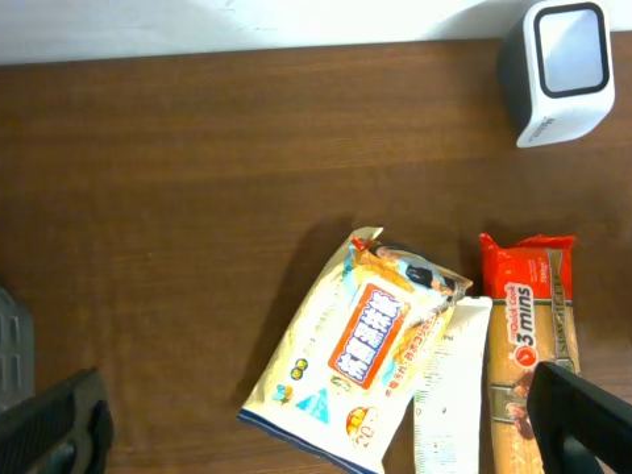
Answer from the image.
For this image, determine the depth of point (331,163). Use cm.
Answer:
45.4 cm
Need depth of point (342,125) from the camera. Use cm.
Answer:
46.5 cm
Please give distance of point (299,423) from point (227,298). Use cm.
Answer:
13.3 cm
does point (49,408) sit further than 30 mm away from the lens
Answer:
Yes
